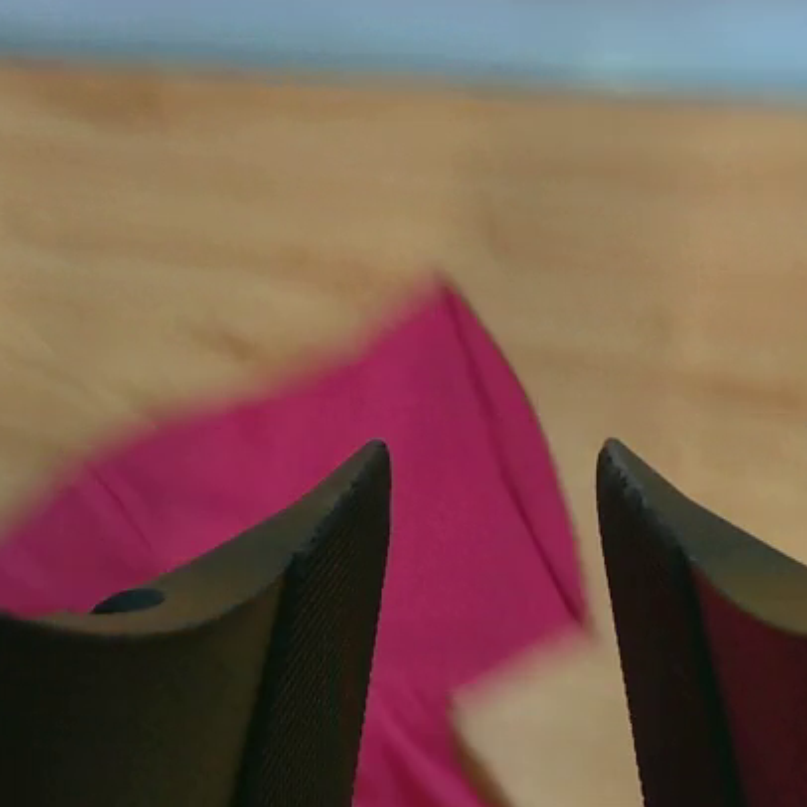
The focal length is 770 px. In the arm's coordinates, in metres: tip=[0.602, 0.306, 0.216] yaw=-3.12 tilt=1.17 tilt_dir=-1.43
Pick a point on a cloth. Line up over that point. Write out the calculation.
Cloth: pixel (484, 569)
Going straight down, the gripper lands at: (622, 531)
Error right in the image ≈ -0.058 m
Error up in the image ≈ -0.015 m
Image right, in the arm's axes = (cos(yaw), sin(yaw)) = (cos(-3.12), sin(-3.12)) = (-1.000, -0.022)
Image up, in the arm's axes = (-sin(yaw), cos(yaw)) = (0.022, -1.000)
Move = error right * image right + error up * image up = -0.058 * (-1.000, -0.022) + (-0.015) * (0.022, -1.000) = (0.058, 0.016) m
New position = tip + move = (0.602, 0.306) + (0.058, 0.016) = (0.660, 0.322) m
Length of the move = sqrt(0.058^2 + 0.016^2) = 0.060 m
Lined up before moving (within 0.02 m)? 0.060 >= 0.02, so no
